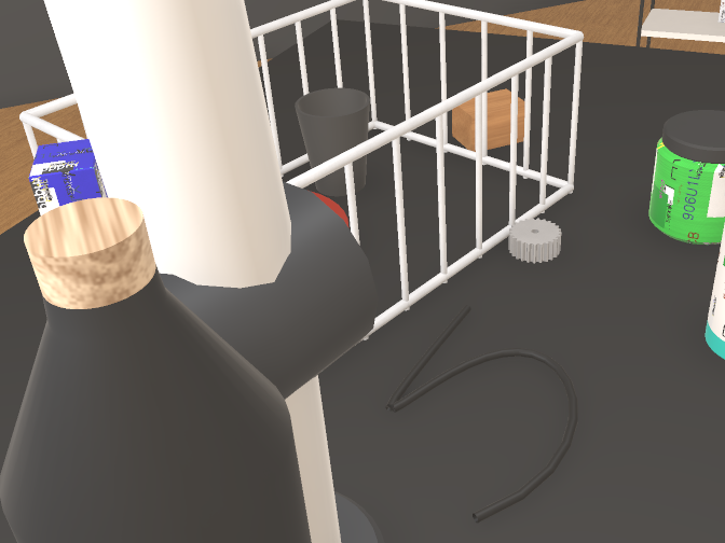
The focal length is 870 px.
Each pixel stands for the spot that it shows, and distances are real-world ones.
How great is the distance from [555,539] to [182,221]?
1.034ft

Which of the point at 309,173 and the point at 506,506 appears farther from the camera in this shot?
the point at 309,173

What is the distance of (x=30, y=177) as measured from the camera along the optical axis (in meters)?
0.54

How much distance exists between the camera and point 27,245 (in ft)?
0.72

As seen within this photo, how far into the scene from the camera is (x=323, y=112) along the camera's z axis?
89.0 centimetres

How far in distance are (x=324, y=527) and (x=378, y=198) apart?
485 millimetres

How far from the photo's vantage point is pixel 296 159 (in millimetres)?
937

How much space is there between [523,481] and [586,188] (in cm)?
39.7

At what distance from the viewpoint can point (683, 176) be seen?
0.73 meters

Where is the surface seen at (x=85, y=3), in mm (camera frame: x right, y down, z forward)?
(-89, -86, 282)

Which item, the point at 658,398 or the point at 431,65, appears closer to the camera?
the point at 658,398

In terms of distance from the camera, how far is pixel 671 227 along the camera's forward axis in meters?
0.76

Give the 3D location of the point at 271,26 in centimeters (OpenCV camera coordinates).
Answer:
(-8.9, -23.9, 84.6)

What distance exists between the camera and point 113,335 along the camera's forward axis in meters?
0.23

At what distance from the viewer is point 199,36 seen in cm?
29.3

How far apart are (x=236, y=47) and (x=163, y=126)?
0.04 metres
